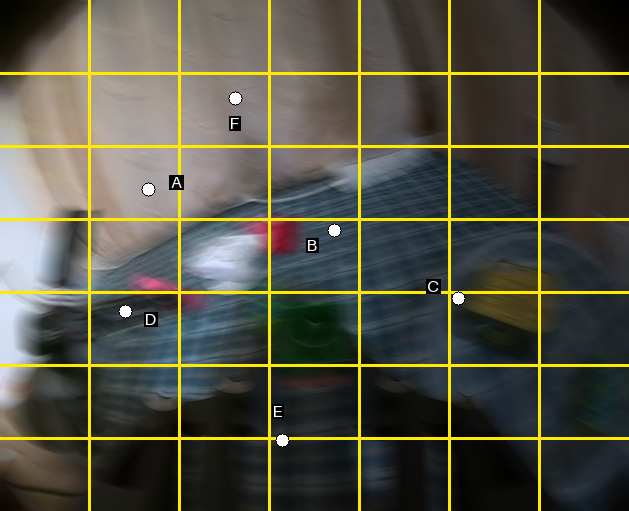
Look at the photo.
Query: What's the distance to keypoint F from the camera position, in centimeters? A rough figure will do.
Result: Approx. 31 cm.
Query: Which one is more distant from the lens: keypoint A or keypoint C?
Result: Keypoint A.
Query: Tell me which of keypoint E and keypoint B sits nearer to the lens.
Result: Keypoint E.
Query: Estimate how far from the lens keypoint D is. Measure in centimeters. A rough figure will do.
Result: Approx. 14 cm.
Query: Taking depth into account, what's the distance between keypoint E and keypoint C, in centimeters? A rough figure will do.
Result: Approx. 16 cm.
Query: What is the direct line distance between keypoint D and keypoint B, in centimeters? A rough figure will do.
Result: Approx. 26 cm.
